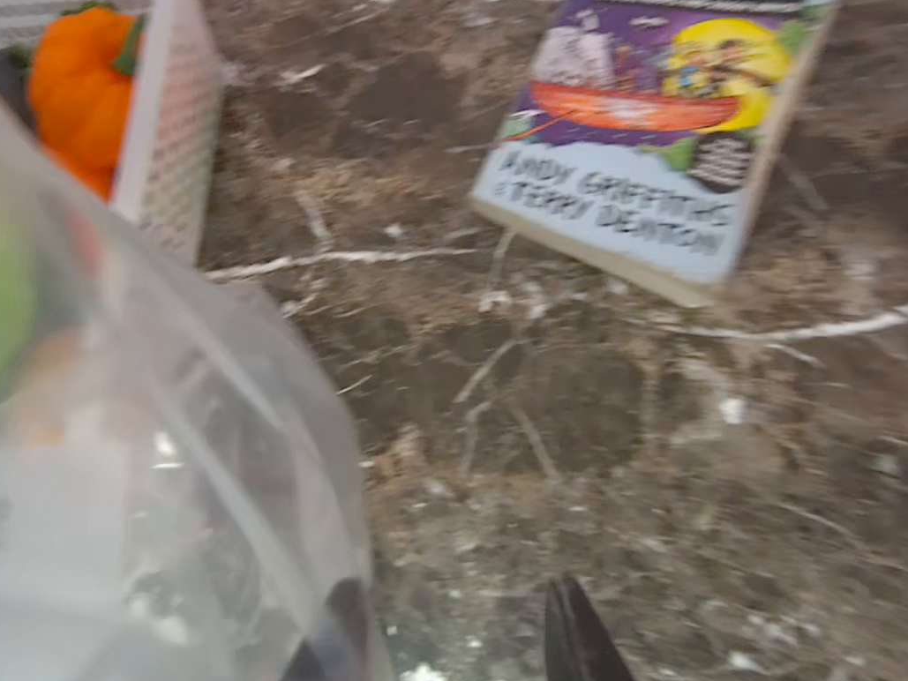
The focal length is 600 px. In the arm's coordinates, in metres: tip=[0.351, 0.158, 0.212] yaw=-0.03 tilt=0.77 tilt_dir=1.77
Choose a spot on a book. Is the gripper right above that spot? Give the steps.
Book: at (627, 165)
Spot straight below the gripper: (539, 511)
Error right in the picture ≈ 0.052 m
Error up in the picture ≈ 0.153 m
Picture right, in the arm's axes = (cos(yaw), sin(yaw)) = (cos(-0.03), sin(-0.03)) = (1.000, -0.030)
Picture up, in the arm's axes = (-sin(yaw), cos(yaw)) = (0.030, 1.000)
Move = error right · picture right + error up · picture up = 0.052 · (1.000, -0.030) + 0.153 · (0.030, 1.000) = (0.057, 0.151) m
Target = tip + move = (0.351, 0.158) + (0.057, 0.151) = (0.408, 0.309) m
Distance to move = √(0.057² + 0.151²) = 0.161 m
Lined up (within 0.02 m)? 0.161 ≥ 0.02, so no
